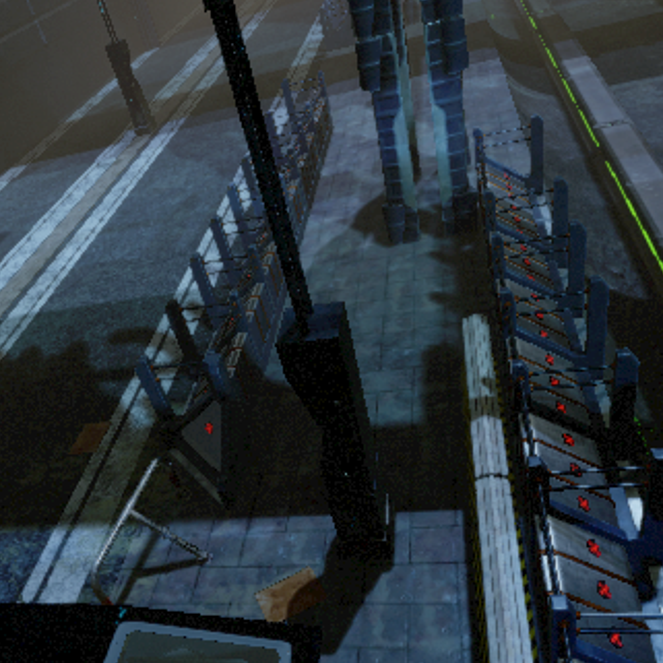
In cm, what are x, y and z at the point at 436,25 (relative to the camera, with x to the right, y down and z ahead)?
(129, -384, 916)

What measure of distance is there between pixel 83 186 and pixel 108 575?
13.3 meters

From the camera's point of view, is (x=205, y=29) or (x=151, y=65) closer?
(x=151, y=65)

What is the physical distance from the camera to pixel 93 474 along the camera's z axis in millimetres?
7803

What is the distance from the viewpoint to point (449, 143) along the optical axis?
9979mm

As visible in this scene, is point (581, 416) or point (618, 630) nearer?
point (618, 630)

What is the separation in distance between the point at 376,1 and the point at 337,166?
548cm

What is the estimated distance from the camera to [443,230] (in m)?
11.1

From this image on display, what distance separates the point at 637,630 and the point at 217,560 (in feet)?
12.5

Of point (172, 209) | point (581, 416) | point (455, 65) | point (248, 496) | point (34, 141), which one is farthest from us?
point (34, 141)

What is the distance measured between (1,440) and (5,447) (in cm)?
20

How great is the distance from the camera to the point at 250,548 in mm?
6389

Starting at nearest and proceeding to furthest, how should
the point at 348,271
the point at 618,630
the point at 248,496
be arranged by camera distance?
the point at 618,630 < the point at 248,496 < the point at 348,271

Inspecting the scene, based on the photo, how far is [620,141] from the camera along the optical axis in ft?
43.4

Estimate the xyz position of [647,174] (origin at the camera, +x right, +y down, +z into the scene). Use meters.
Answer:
(5.18, -2.51, 11.93)

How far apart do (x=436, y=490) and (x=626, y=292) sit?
17.6ft

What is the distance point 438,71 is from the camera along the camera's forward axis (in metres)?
9.45

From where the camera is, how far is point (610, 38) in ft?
68.4

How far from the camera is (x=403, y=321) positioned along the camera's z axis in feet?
30.1

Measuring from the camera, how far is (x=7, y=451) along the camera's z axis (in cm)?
855

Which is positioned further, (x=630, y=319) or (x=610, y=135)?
(x=610, y=135)

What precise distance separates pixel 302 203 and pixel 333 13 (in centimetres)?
1502

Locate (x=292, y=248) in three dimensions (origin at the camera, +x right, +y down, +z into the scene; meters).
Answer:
(-0.30, -0.55, 4.69)
